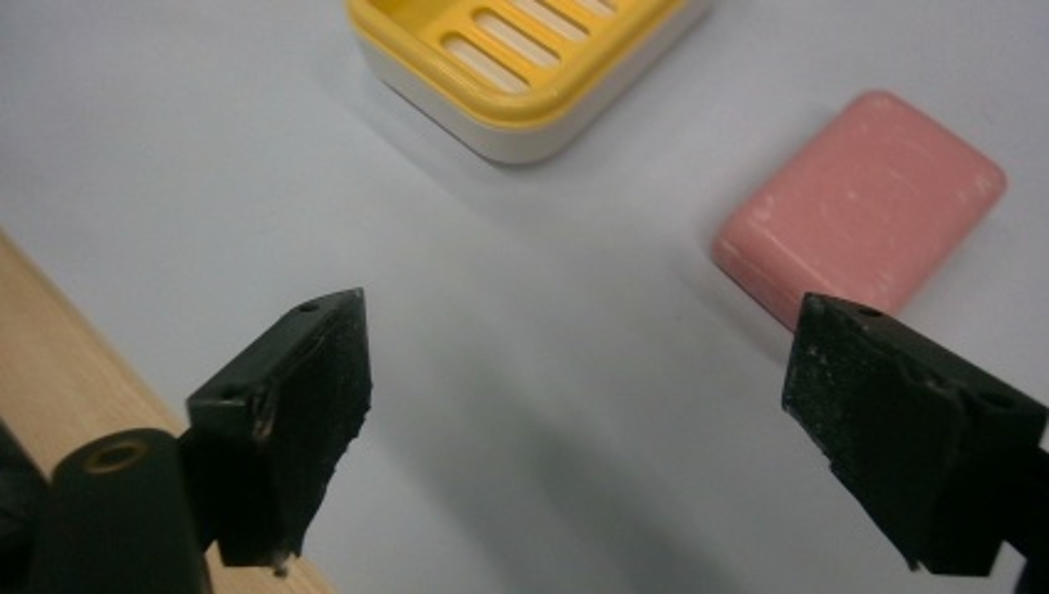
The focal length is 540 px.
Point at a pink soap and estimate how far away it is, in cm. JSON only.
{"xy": [857, 219], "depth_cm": 15.5}
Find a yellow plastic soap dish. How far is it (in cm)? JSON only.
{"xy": [510, 68], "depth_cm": 20.0}
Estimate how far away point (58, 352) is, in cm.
17.6
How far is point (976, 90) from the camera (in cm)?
20.9
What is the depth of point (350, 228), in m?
0.189
